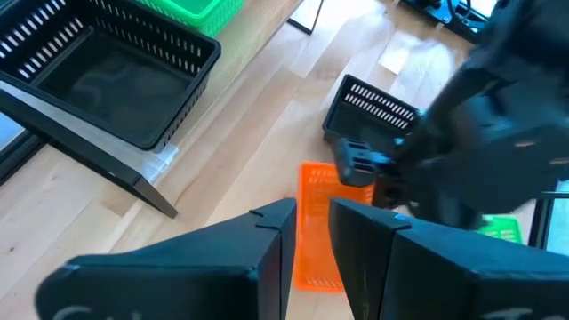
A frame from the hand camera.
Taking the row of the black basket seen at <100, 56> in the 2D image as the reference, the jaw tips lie below it.
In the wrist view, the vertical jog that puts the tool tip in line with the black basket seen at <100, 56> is 5.9 cm up.
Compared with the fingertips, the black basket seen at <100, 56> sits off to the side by 19.9 cm left.
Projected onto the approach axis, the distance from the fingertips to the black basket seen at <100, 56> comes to 20.9 cm.
